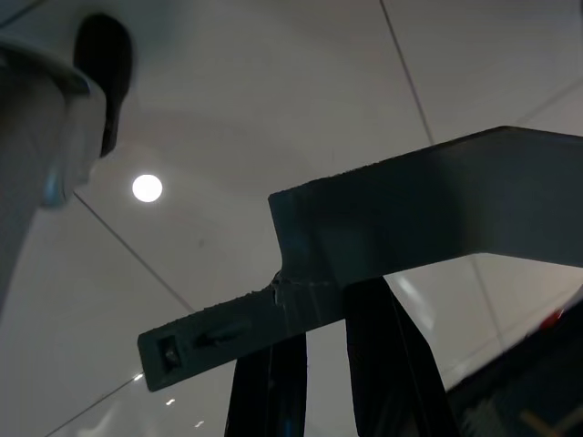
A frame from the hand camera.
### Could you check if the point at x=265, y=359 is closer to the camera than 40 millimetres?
no

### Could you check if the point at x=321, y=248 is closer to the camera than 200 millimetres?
yes

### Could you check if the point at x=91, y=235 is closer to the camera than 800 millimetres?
yes

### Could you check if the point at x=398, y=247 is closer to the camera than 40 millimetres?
no

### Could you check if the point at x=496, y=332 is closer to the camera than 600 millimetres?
no

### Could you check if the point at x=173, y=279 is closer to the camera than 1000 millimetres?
yes

